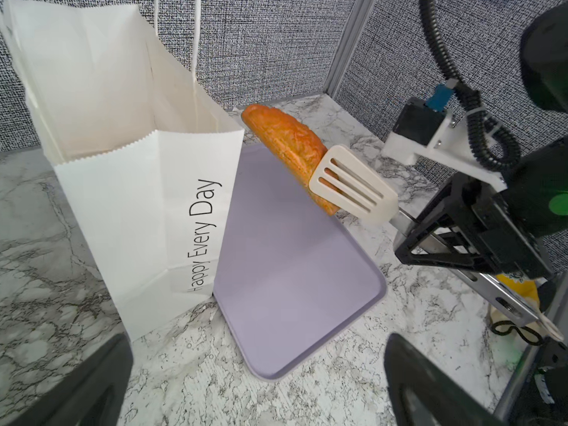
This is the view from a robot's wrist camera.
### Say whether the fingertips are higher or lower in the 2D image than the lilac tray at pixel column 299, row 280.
lower

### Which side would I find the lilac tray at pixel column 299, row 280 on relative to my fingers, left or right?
right

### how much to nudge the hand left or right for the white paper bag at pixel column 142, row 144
6.1 cm left

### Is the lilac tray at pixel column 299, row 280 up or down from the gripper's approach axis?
down

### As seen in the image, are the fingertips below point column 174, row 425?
no

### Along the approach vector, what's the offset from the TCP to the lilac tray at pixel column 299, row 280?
25.1 cm

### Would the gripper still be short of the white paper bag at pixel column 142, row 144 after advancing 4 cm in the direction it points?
yes

